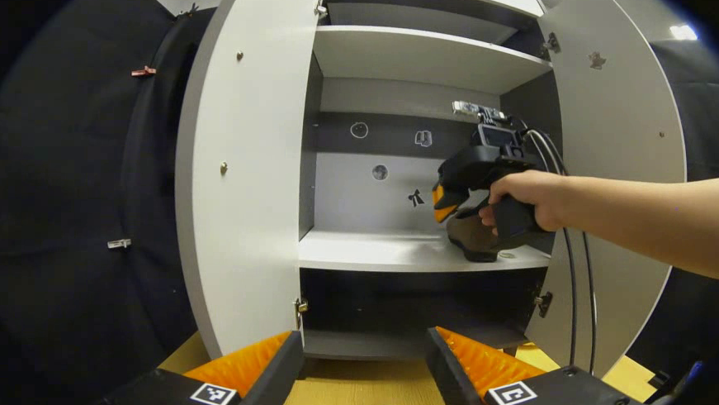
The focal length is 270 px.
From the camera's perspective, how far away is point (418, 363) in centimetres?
48.5

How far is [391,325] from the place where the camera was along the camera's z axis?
0.49 m

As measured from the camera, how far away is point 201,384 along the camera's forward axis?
6.2 centimetres

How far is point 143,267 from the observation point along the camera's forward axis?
0.69 metres

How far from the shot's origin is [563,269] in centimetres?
34.0

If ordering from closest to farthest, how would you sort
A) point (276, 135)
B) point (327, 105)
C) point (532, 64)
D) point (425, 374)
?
point (276, 135), point (532, 64), point (425, 374), point (327, 105)

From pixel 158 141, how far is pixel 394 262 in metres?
0.91

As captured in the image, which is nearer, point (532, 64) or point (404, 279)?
point (532, 64)

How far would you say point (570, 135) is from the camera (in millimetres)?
342

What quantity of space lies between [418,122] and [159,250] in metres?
0.98

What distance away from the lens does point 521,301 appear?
0.46m

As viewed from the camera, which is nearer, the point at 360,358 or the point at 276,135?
the point at 276,135

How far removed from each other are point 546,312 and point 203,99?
57.2 cm

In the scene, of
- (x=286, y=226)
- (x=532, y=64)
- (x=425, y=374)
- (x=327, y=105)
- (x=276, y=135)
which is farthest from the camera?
(x=327, y=105)

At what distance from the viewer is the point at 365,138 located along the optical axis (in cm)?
65.5

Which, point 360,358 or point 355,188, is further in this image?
point 355,188

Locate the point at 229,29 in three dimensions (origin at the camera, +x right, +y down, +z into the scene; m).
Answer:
(-0.090, -0.135, 0.127)

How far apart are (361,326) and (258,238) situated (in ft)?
1.19

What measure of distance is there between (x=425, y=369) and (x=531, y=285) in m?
0.31

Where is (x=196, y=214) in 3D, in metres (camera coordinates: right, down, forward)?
(-0.096, 0.007, 0.134)

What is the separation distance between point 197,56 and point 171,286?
99.6 centimetres

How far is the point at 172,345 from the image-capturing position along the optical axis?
0.73 metres

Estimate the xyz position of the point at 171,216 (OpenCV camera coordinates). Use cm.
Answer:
(-67.6, 5.0, 77.3)
